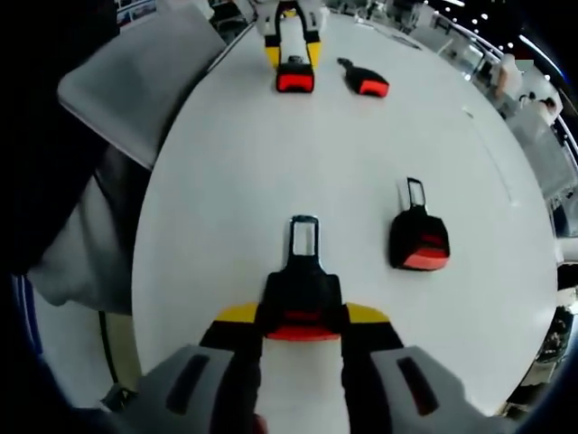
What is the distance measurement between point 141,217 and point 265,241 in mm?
134

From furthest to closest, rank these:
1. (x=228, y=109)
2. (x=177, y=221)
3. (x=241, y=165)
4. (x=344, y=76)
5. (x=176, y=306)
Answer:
(x=344, y=76), (x=228, y=109), (x=241, y=165), (x=177, y=221), (x=176, y=306)

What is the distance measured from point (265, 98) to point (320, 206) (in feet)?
0.55

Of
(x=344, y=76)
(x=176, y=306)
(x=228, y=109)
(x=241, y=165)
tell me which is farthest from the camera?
(x=344, y=76)

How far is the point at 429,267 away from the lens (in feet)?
0.41

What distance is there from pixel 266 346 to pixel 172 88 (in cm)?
35.9

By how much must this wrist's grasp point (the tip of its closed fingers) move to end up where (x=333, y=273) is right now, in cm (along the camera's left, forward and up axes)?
(-2.5, 1.3, 2.2)

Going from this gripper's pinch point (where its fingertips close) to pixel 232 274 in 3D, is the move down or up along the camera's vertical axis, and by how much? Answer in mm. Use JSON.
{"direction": "up", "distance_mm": 22}

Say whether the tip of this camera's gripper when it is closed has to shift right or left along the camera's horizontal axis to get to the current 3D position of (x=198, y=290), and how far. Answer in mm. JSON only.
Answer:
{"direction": "left", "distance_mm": 79}

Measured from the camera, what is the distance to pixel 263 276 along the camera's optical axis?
0.445 feet

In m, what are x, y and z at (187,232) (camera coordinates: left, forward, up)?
(0.092, 0.145, -0.010)

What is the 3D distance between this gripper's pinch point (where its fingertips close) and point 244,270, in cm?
5.0

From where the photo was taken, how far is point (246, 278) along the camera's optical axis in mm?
135

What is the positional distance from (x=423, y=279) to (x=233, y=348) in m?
0.16

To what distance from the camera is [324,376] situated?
10.9cm

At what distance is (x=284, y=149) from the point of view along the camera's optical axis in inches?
6.99

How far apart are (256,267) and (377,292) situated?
3.79 inches

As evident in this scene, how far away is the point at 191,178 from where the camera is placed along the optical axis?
0.536 ft

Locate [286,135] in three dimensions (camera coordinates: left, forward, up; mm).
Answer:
(9, 185, 89)

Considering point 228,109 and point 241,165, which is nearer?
point 241,165

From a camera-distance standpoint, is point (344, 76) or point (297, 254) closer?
point (297, 254)

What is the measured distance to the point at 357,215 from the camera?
0.510ft

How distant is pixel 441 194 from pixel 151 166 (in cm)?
34.4

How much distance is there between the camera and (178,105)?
0.22 m

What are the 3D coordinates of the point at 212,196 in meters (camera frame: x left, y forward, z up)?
(0.073, 0.157, 0.022)

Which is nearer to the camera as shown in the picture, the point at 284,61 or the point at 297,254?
the point at 297,254

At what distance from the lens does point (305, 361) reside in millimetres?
113
